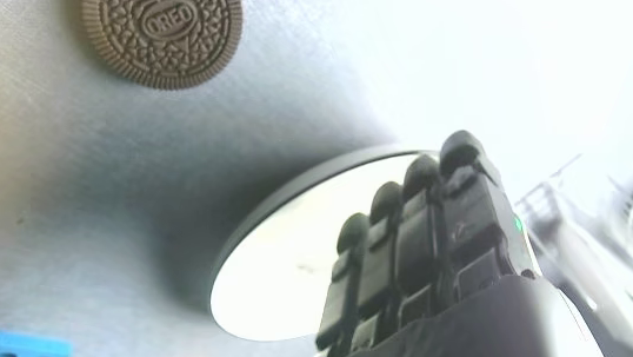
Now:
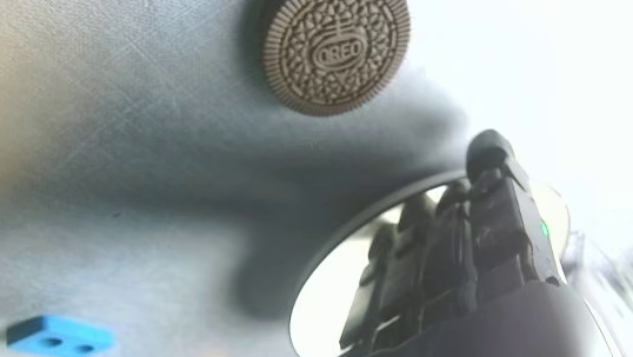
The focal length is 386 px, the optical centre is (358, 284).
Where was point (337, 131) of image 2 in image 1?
[214, 104]
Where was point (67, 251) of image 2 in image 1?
out of view
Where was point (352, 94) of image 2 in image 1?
[204, 62]
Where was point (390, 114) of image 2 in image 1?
[265, 80]
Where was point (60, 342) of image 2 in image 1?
[15, 356]
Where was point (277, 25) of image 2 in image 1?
[88, 2]
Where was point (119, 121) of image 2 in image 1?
out of view
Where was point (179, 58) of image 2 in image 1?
[14, 54]
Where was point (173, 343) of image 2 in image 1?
[140, 349]
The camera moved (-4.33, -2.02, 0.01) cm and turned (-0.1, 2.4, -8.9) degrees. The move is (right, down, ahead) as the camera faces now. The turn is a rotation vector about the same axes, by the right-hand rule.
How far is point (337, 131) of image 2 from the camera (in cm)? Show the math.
Same point in image 1: (214, 104)
Lens distortion: small
Without the rotation = (214, 104) rotated by (0.1, -2.4, 8.9) degrees = (226, 79)
Parallax in x = 226 − 337 = -111 px
Pixels from centre = 226 − 358 = -132 px
Depth = (focal length × move right − pixels from centre × move ahead) / parallax = (386 × (-4.33) − (-132) × 0.01) / (-111) = (-1671.38 − (-1.32)) / (-111) = -1670.06 / (-111) = 15.0 cm
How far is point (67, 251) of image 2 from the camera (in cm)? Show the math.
Same point in image 1: out of view, so can't triangulate
Estimated depth ≈ 15.1 cm
